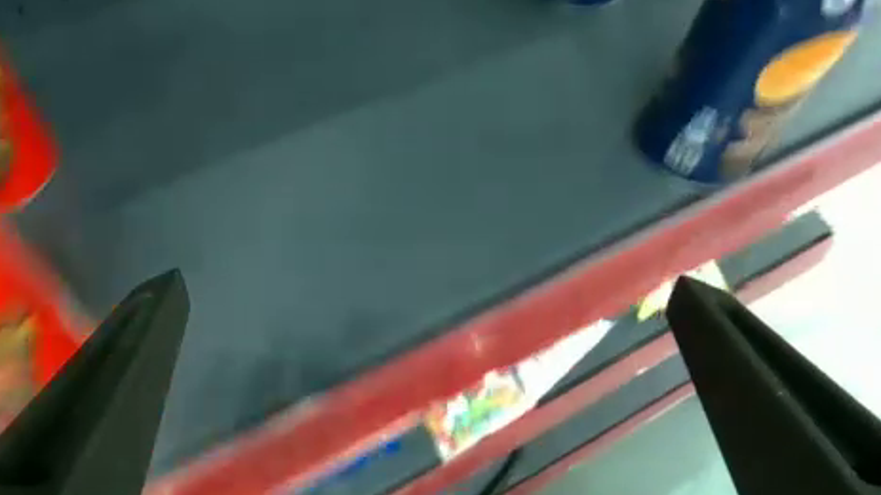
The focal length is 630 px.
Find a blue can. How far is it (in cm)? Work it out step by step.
Position in the image: (769, 39)
Opposite edges: (700, 10), (810, 89)
Apparent size = √((810 − 700)² + (89 − 10)²) = 135 px
Real size ≈ 6.1 cm
Distance from the camera = focal length × real size / apparent size = 630 × 6.1 / 135 = 28.5 cm
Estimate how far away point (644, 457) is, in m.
1.206
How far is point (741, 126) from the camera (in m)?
0.304
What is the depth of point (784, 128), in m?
0.359
